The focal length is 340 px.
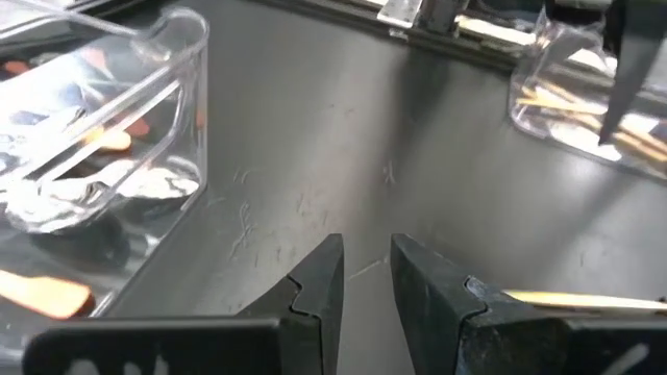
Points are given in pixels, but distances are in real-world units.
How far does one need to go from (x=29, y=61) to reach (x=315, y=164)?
0.888ft

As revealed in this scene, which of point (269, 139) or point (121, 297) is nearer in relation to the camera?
point (121, 297)

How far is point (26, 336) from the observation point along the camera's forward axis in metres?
0.15

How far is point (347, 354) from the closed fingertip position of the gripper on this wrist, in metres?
0.09

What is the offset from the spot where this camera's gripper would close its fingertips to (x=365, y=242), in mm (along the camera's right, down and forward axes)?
(8, 15, 112)

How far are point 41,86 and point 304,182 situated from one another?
23.3cm

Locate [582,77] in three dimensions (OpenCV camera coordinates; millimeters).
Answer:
(317, -146, 432)

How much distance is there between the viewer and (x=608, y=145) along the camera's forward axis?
1.161 feet

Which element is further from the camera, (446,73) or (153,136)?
(446,73)

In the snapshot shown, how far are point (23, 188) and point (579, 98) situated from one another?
0.53m

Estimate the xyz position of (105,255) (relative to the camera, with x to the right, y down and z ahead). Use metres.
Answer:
(-0.128, 0.036, 0.185)

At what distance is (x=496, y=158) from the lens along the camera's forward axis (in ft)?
1.01

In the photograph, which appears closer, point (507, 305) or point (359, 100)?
point (507, 305)

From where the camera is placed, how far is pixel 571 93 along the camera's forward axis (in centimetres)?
40.6

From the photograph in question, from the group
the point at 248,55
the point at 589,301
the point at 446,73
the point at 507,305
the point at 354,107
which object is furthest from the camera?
the point at 446,73

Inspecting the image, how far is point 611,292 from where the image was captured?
225 millimetres

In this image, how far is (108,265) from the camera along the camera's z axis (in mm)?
182

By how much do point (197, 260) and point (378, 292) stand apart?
107 millimetres

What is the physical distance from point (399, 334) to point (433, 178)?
13.6 centimetres

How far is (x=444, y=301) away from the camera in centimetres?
6.4

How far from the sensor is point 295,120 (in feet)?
0.98

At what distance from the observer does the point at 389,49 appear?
0.43 m

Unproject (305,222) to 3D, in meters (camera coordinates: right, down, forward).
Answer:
(-0.021, 0.021, 0.225)

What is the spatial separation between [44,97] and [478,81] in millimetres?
435

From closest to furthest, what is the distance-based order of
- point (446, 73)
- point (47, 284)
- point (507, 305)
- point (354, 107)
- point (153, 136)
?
point (507, 305) < point (47, 284) < point (153, 136) < point (354, 107) < point (446, 73)

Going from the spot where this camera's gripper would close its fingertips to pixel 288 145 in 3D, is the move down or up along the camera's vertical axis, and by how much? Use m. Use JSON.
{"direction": "up", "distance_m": 0.056}

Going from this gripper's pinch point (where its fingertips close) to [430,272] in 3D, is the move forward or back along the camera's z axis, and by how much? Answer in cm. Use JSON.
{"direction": "back", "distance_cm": 3.3}
